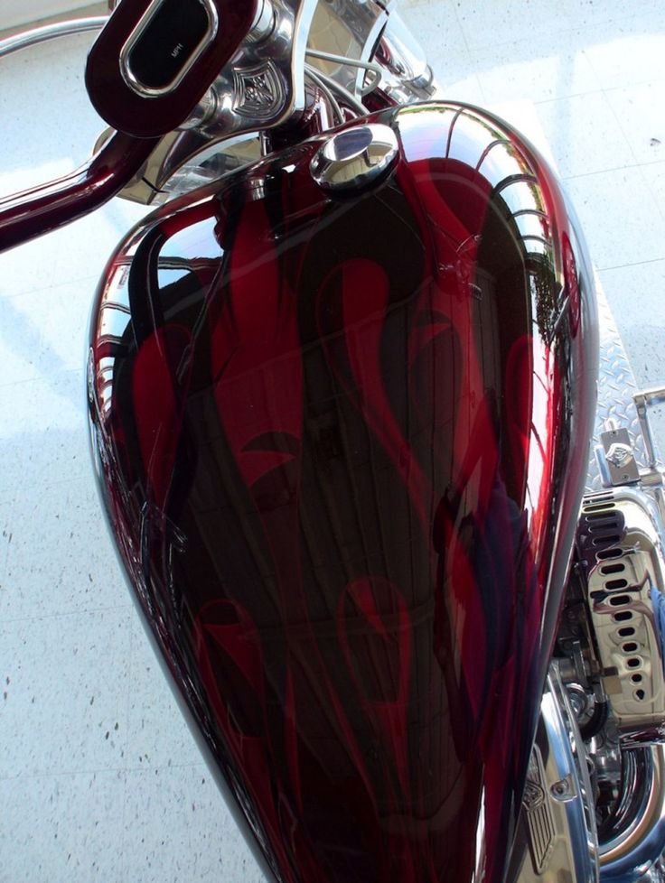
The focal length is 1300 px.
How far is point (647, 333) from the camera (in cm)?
217.7
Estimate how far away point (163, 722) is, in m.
1.935
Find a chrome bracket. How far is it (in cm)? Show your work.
Pixel: (617, 459)
Edge pixels: (612, 428), (621, 484)
Apparent size = sqrt((621 - 612)^2 + (484 - 428)^2) = 57 px
Actual size ≈ 6.5 cm
Depth = focal length * actual size / apparent size = 1300 * 6.5 / 57 = 148.2 cm
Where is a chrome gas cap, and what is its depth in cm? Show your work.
Pixel: (355, 158)
Edge pixels: (314, 180), (396, 137)
Apparent size = sqrt((396 - 314)^2 + (180 - 137)^2) = 93 px
Actual size ≈ 7.7 cm
Depth = focal length * actual size / apparent size = 1300 * 7.7 / 93 = 107.6 cm
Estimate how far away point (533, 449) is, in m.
1.027
